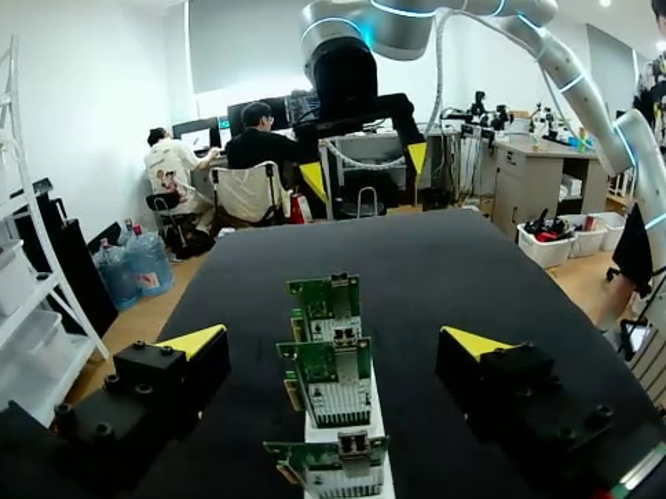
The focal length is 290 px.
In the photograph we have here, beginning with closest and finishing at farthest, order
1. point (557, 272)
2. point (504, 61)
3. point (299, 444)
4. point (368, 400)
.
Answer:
point (299, 444)
point (368, 400)
point (557, 272)
point (504, 61)

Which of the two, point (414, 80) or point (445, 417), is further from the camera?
point (414, 80)

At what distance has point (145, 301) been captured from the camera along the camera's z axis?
170.5 cm

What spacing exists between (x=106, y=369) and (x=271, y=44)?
3.15m

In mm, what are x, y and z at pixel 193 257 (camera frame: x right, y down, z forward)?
(-1173, 87, 2242)

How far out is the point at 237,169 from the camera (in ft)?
5.78

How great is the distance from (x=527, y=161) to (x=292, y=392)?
78.16 inches

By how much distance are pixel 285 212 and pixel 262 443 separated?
6.327 feet

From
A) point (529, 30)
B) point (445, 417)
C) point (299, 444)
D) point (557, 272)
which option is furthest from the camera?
point (557, 272)

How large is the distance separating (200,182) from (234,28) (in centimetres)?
177.0

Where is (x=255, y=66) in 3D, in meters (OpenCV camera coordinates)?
(-0.828, -1.914, 2.535)

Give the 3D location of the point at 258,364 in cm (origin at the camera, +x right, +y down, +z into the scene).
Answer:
(-9.8, 15.5, 35.4)

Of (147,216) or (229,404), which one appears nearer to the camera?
(229,404)

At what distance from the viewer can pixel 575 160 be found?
5.461 feet

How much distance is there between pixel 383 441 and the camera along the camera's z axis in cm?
12.8

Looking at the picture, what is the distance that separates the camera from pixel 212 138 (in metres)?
2.71

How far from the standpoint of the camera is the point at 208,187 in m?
2.35

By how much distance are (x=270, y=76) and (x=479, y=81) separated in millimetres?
2277

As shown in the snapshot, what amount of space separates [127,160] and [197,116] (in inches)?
40.93

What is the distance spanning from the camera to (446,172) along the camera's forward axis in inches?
104.64

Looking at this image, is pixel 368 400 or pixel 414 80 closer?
pixel 368 400

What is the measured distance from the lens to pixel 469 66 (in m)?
2.40

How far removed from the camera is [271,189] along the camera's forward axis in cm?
184.0
